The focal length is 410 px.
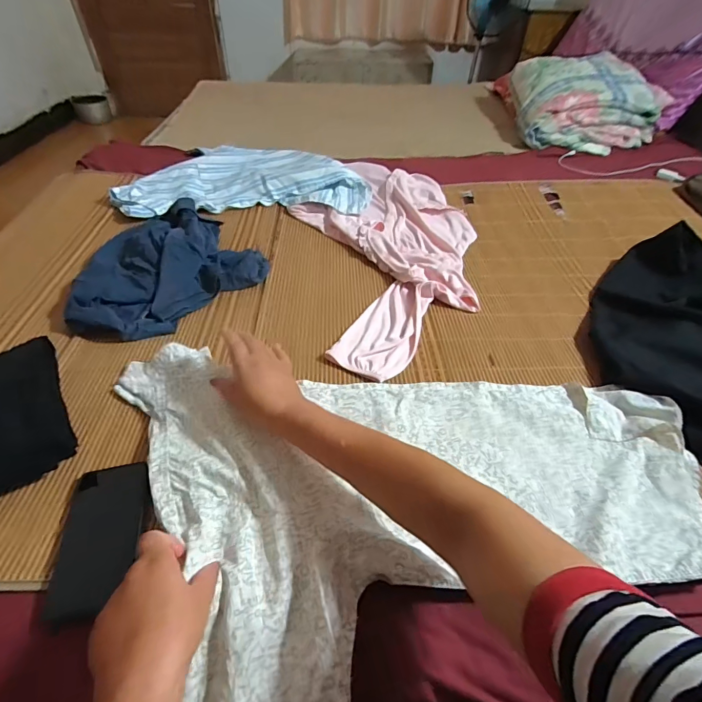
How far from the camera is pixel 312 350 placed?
0.659 metres

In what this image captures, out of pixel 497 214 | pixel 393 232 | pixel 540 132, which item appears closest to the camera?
pixel 393 232

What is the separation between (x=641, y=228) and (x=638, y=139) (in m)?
0.612

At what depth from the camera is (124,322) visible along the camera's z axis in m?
0.651

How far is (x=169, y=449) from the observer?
492 mm

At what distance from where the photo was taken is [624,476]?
49.5cm

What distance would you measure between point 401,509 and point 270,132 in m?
1.733

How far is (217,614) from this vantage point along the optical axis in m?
0.375

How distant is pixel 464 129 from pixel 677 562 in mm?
1552

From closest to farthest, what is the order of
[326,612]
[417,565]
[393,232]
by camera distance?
[326,612]
[417,565]
[393,232]

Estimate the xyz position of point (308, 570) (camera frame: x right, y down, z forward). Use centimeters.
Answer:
(-4.1, 21.4, 39.7)

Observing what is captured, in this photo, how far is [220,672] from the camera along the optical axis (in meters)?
0.350

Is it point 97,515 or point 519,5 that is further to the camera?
point 519,5

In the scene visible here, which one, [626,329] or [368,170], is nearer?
[626,329]

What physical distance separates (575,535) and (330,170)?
93.8cm

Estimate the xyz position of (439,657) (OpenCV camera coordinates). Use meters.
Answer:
(0.083, 0.286, 0.381)

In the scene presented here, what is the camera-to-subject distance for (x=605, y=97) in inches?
52.25

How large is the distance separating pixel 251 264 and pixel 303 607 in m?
0.591

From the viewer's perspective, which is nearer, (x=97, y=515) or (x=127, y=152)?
(x=97, y=515)

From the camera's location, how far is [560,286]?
2.817 ft

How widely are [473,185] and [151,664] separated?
1175mm

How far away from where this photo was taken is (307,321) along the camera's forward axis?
717 mm

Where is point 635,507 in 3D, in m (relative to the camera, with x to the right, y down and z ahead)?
(0.327, 0.179, 0.469)
